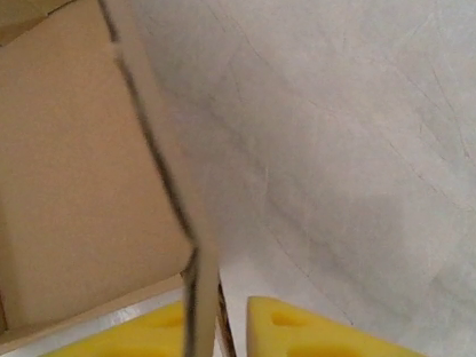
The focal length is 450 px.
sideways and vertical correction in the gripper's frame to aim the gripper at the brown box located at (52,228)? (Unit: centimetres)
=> left by 10.5 centimetres, down by 8.9 centimetres
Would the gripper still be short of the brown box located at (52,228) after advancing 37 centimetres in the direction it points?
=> no
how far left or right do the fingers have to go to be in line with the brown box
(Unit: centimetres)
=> left by 10.5 centimetres
